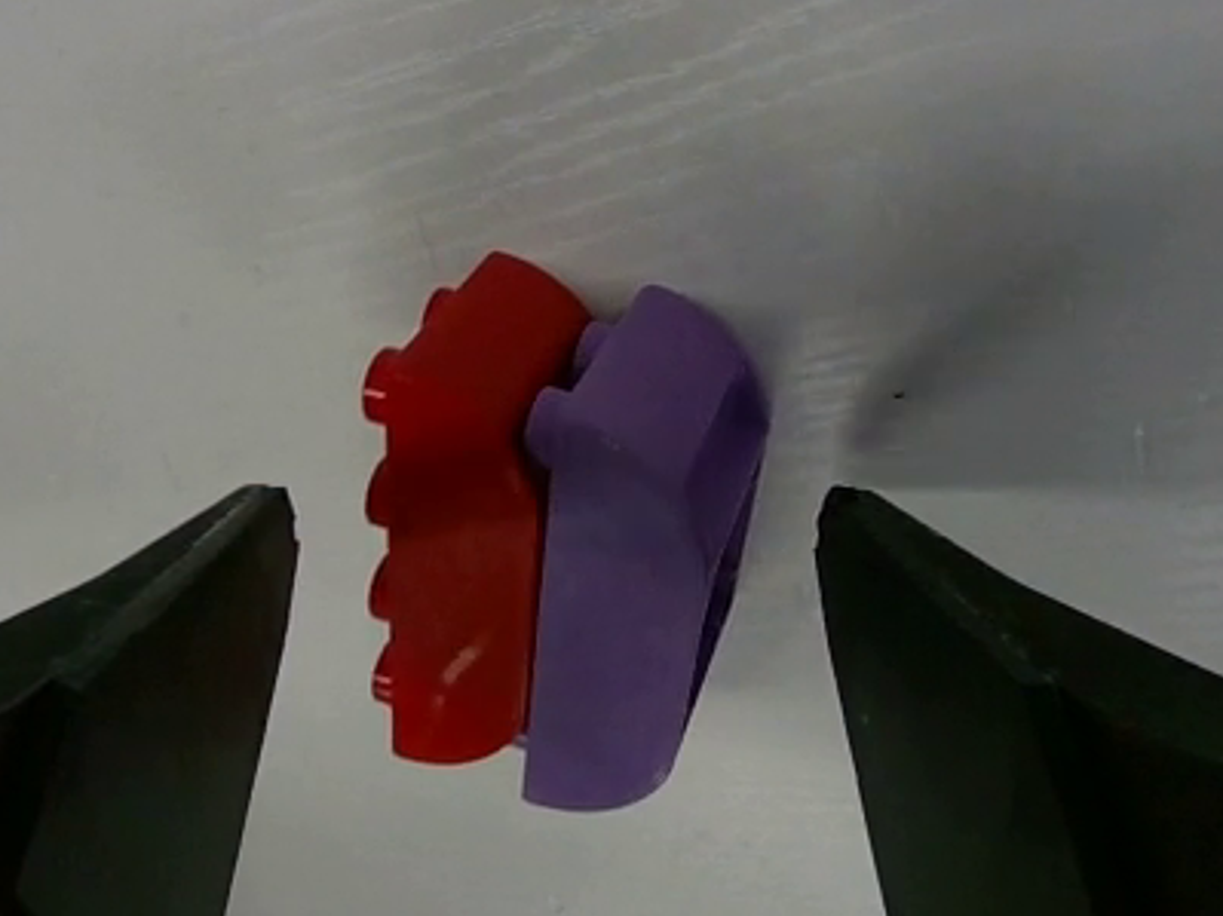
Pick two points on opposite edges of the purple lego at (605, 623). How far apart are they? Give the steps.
Real size ≈ 6.8 cm
Edge pixels: (566, 807), (676, 294)
Apparent size = √((676 − 566)² + (807 − 294)²) = 525 px
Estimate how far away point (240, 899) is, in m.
0.261
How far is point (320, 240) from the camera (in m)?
0.167
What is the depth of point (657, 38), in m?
0.137
